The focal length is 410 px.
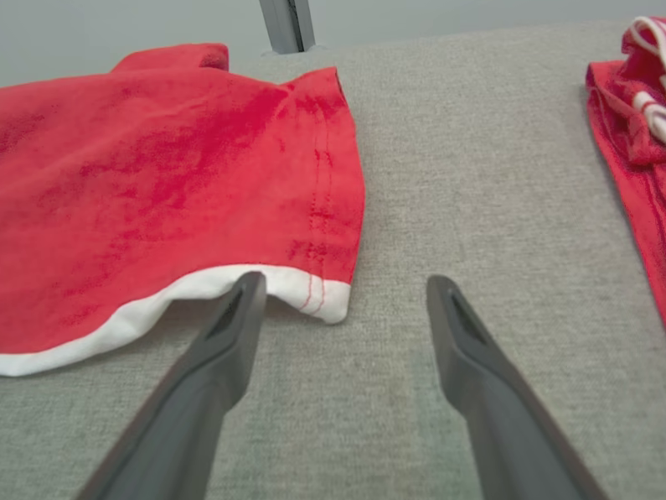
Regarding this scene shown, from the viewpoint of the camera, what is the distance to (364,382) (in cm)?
12.6

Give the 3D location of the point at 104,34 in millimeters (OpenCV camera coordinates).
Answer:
(-325, -306, 596)

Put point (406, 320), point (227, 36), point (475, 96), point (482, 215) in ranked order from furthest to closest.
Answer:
point (227, 36) → point (475, 96) → point (482, 215) → point (406, 320)

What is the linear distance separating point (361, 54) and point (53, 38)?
1.803 feet

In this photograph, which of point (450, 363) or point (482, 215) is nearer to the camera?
point (450, 363)

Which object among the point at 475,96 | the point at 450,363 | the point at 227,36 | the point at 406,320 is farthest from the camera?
the point at 227,36

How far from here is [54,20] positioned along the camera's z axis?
585mm

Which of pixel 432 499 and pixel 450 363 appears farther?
pixel 432 499

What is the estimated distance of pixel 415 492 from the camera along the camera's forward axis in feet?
0.346

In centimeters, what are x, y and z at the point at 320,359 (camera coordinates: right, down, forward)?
(-0.4, 3.6, 13.3)

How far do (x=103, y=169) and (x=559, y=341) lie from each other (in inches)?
7.15

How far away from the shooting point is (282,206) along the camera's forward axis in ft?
0.486

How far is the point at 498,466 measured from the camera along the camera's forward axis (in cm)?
6.1

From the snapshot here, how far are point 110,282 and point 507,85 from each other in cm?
22.5

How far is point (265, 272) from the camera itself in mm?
129

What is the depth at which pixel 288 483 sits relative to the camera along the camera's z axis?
0.112m

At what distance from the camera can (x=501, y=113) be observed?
8.31 inches

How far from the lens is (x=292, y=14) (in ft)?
1.883

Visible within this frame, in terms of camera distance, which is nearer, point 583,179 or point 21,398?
point 21,398

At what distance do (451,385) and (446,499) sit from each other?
0.045m

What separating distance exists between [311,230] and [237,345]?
6.3cm

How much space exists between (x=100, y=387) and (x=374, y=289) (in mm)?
99

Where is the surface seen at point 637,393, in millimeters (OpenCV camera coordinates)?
(88, 42, 112)
